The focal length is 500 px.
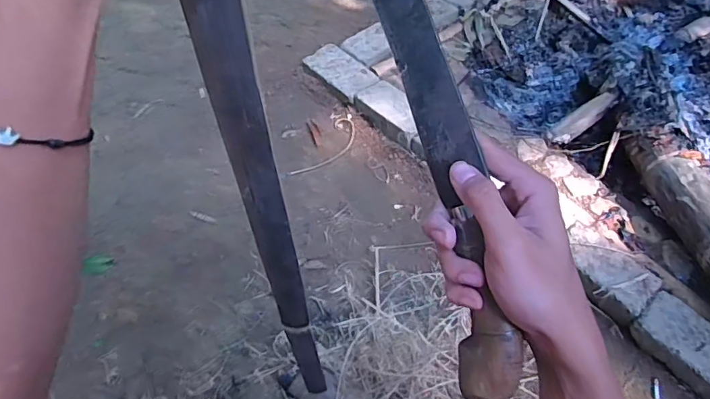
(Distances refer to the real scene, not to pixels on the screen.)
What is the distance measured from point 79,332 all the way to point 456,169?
3.094ft

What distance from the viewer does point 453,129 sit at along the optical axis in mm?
306

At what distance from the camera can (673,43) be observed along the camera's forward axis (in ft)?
4.577

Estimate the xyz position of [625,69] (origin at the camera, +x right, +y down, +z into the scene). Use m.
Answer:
(0.720, -0.344, 1.193)

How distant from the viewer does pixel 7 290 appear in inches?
8.88

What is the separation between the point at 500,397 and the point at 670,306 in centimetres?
79.1

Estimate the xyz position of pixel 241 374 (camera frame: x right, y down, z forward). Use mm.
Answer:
(-189, 302, 951)

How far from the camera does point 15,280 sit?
22.7cm

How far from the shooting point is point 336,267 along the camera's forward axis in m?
1.081

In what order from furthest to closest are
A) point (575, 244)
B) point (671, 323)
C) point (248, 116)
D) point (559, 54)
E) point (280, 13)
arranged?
point (280, 13)
point (559, 54)
point (575, 244)
point (671, 323)
point (248, 116)

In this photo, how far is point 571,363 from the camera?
0.278 m

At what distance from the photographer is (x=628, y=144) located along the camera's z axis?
3.637ft

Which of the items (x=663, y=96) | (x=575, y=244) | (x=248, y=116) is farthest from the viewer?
(x=663, y=96)

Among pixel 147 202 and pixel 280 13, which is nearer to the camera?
pixel 147 202

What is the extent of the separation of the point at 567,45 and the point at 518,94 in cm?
28.6

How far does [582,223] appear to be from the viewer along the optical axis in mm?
1028

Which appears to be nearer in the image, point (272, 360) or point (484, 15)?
point (272, 360)

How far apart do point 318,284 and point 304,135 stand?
41.9 centimetres

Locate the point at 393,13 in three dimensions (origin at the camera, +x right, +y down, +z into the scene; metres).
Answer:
(0.026, -0.125, 0.323)

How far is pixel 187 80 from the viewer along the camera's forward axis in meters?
1.443

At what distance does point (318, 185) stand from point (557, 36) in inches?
37.51

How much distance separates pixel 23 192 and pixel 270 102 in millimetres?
1191

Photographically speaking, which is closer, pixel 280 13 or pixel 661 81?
pixel 661 81
